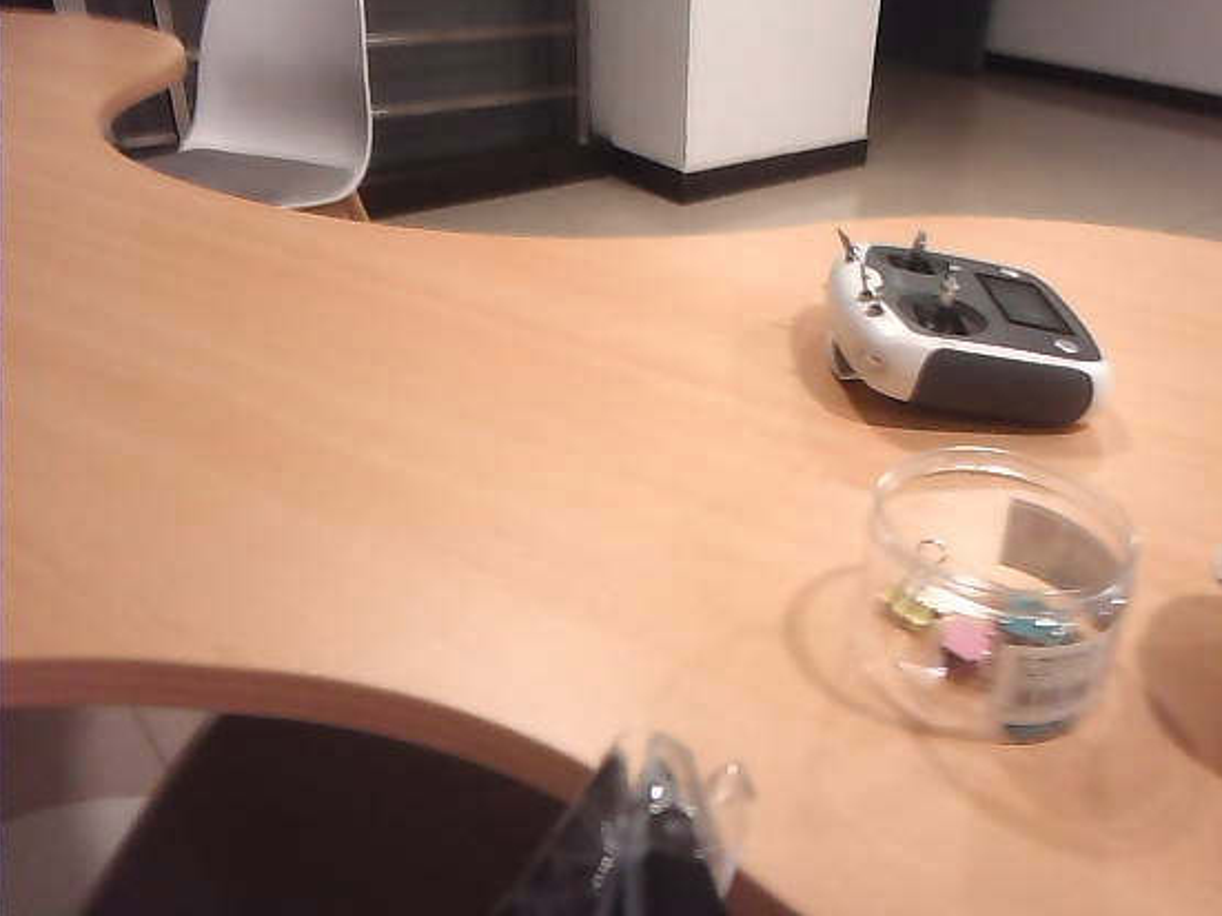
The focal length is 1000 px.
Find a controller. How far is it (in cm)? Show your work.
Position in the image: (965, 338)
Opposite edges: (827, 296), (1107, 366)
Apparent size = √((1107 - 827)² + (366 - 296)²) = 289 px
Physical size ≈ 16.2 cm
Depth = focal length × physical size / apparent size = 1000 × 16.2 / 289 = 56.1 cm
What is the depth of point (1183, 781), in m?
0.349
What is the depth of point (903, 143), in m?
3.991
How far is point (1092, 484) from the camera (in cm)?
51.5
